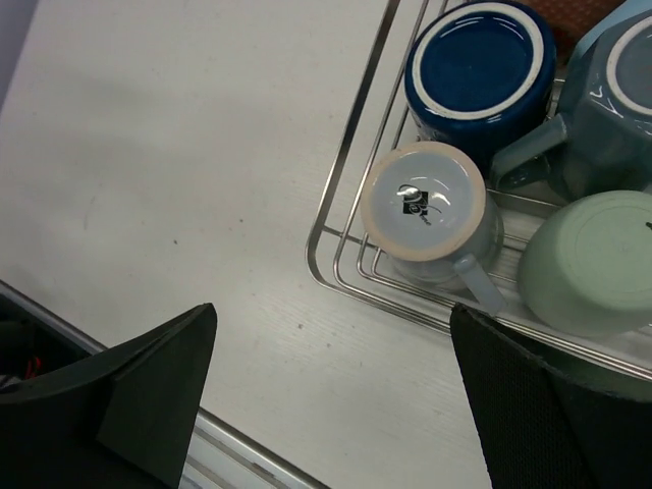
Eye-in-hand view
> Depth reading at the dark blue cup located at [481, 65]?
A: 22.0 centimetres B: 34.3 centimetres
A
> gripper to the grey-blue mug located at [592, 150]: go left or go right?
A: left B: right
B
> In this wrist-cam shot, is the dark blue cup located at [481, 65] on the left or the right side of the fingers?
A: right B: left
A
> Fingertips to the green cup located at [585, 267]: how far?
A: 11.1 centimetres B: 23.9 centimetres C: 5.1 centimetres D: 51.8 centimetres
A
